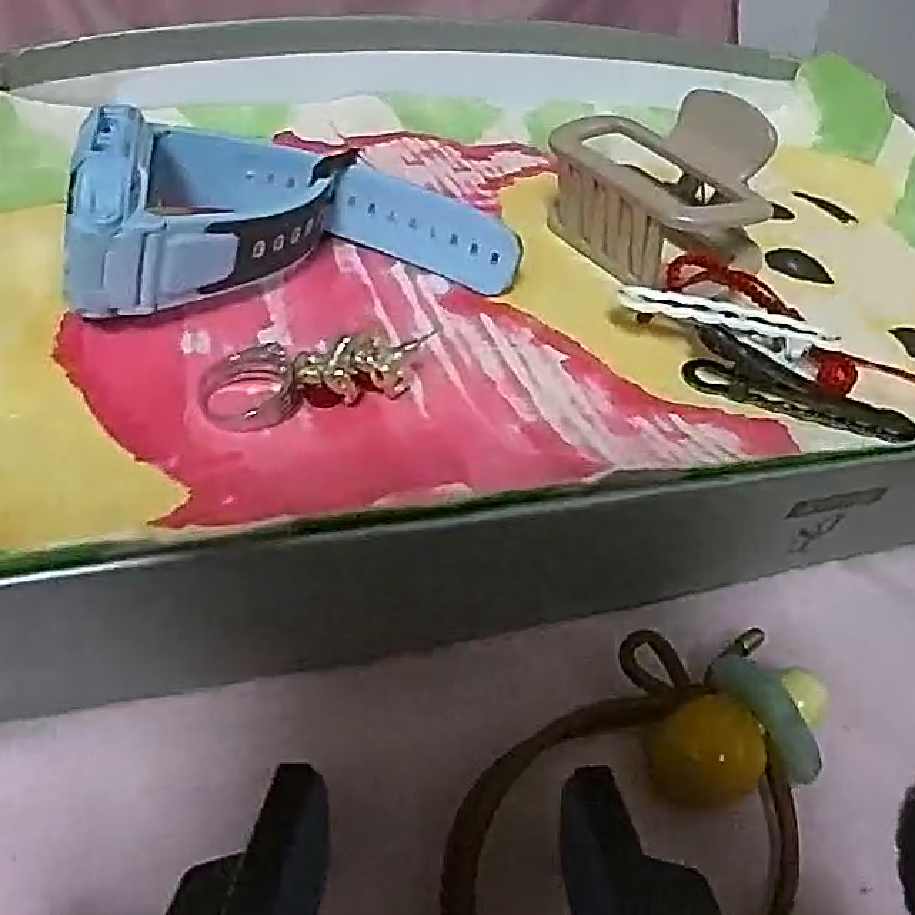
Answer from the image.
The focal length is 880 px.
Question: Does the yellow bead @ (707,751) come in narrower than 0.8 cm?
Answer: No

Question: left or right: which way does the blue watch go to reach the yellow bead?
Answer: Right

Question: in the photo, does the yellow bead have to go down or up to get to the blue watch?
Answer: Up

